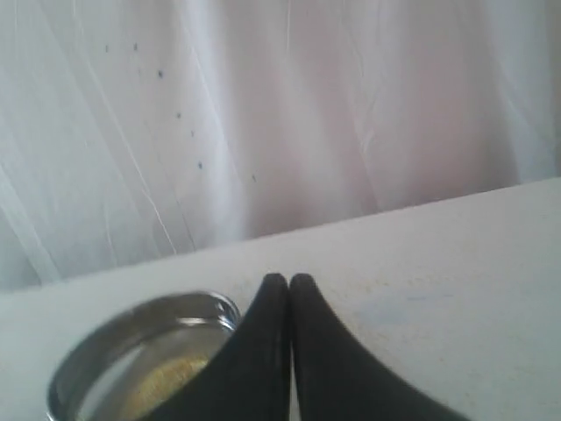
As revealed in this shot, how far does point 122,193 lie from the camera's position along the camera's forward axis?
909mm

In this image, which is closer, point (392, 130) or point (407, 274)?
point (407, 274)

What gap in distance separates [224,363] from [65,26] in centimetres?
88.9

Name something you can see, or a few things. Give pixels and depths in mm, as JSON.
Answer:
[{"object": "sieve", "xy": [141, 360], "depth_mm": 529}]

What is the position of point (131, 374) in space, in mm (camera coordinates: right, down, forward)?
(-172, 211, 508)

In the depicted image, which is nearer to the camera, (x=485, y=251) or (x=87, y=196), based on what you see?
(x=485, y=251)

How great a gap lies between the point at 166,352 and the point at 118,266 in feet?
1.588

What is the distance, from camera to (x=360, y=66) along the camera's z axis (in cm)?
75.0

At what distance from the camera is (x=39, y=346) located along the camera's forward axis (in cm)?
66.4

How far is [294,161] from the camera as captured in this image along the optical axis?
0.813 metres

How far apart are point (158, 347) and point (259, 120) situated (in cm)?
43.3

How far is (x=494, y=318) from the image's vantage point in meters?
0.424

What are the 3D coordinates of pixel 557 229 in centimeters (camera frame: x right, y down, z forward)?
(34.5, 4.5, 54.2)

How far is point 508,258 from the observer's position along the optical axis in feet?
1.682

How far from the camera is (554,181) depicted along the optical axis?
0.669 metres

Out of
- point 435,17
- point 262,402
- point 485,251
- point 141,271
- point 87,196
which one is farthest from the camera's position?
point 87,196

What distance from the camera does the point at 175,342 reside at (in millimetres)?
543

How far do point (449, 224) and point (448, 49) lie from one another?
11.94 inches
